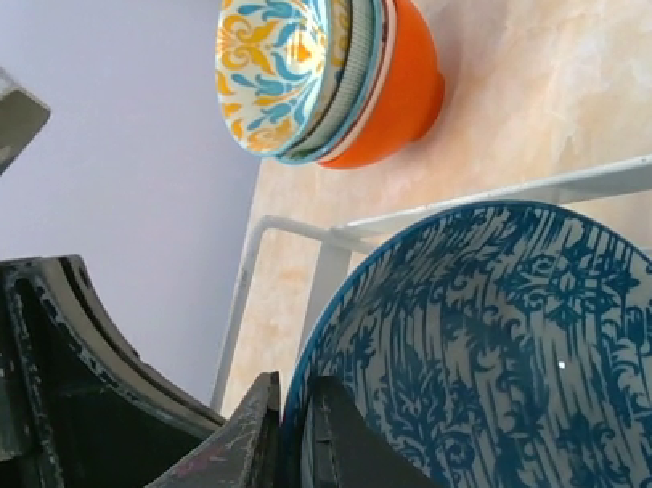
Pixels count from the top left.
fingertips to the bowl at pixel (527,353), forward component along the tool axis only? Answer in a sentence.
Along the tool axis, the bowl at pixel (527,353) sits beyond the tool tip by 26 millimeters.

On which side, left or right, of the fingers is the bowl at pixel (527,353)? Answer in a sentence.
The side of the gripper that the bowl at pixel (527,353) is on is the right.

